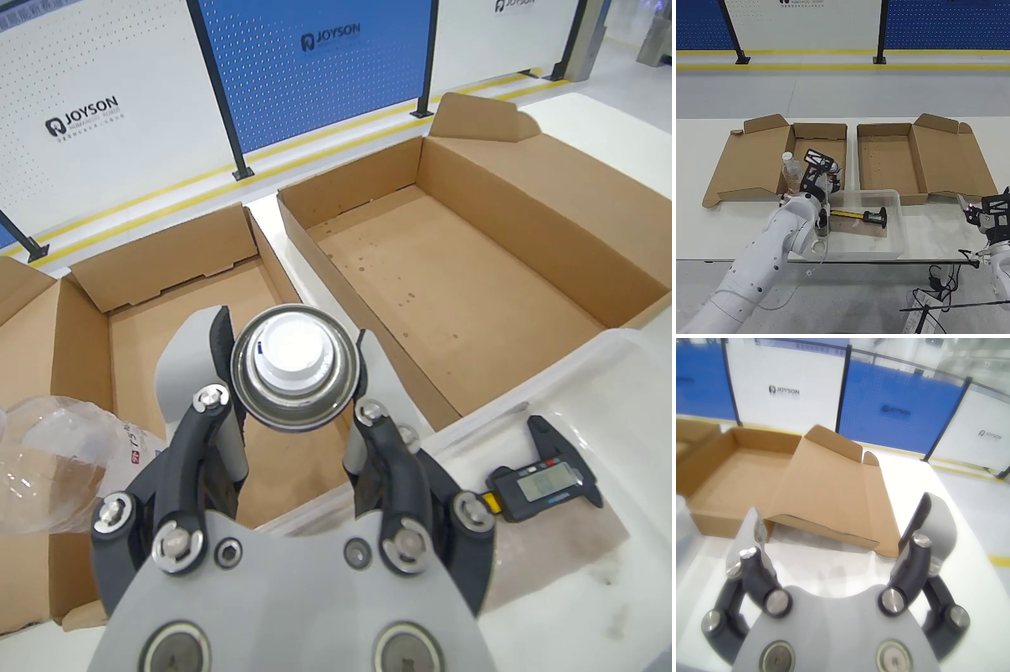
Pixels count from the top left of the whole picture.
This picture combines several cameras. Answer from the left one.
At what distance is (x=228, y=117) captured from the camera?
5.831 ft

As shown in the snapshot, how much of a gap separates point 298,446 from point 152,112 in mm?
2147

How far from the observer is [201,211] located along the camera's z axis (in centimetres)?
184.8

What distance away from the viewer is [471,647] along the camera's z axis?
0.156 ft

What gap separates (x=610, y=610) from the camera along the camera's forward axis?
0.621 ft

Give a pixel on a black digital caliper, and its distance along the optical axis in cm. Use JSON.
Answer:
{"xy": [545, 479], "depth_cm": 22.1}

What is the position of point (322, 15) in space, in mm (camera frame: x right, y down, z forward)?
(-65, -1828, 1640)

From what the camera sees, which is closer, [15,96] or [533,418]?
[533,418]

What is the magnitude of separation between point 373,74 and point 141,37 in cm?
144.7

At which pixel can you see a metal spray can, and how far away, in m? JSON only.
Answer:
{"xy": [293, 368], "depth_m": 0.097}

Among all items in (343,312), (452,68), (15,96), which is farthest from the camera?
(452,68)

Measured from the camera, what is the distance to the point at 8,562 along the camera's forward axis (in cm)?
15.6

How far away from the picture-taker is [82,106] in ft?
4.548

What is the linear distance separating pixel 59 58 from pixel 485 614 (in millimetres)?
2331

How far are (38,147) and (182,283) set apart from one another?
201.4 centimetres

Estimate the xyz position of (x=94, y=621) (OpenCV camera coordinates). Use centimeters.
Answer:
(-13.6, 16.4, 14.4)

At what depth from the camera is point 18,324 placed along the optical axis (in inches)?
10.98

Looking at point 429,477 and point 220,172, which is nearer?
point 429,477

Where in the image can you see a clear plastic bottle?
(31, 464)

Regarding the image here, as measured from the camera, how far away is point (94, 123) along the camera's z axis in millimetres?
1469
